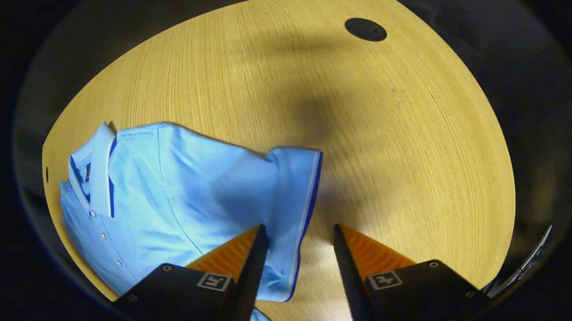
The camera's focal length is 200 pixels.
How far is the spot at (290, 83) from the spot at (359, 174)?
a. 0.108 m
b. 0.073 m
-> a. 0.108 m
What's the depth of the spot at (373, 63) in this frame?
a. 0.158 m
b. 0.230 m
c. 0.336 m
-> a. 0.158 m
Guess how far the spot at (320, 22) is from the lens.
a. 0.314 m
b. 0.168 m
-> b. 0.168 m
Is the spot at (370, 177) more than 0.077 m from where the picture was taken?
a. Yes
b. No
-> a. Yes
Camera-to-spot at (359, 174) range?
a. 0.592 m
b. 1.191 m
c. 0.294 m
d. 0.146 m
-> d. 0.146 m
